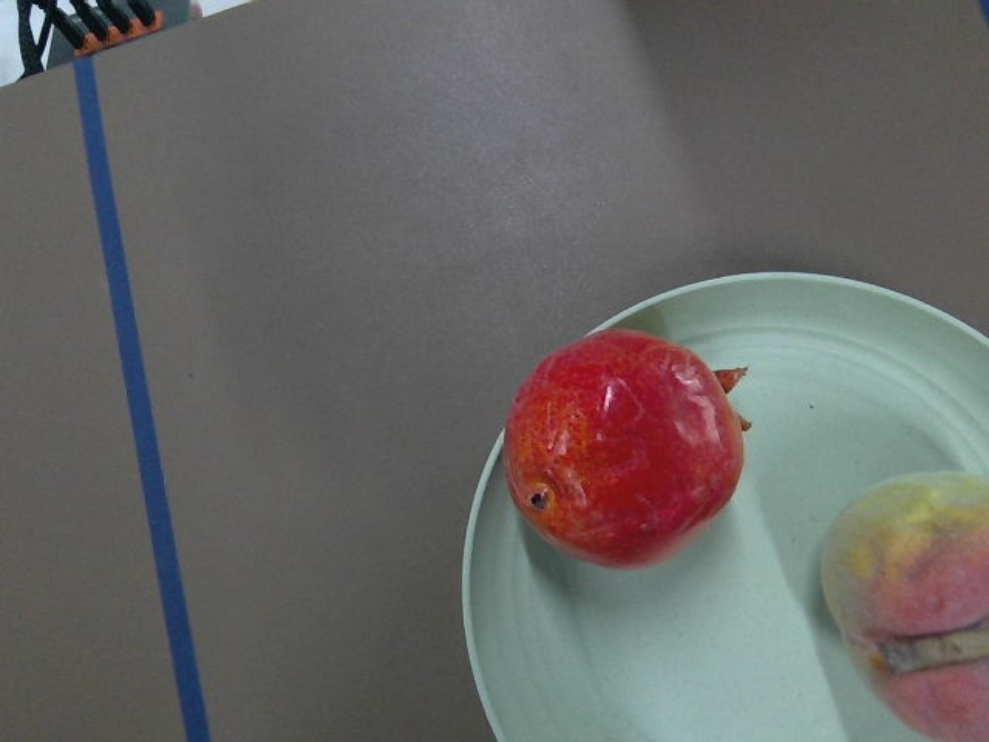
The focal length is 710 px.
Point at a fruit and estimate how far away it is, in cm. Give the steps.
Pixel: (623, 428)
Opposite edges: (510, 407), (733, 490)
Apparent size = sqrt((733 - 510)**2 + (490 - 407)**2) = 238 px
Physical size ~ 7.5 cm
Depth = focal length * physical size / apparent size = 710 * 7.5 / 238 = 22.4 cm
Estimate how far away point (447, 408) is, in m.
0.299
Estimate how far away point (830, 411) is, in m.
0.275
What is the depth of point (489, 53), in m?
0.325
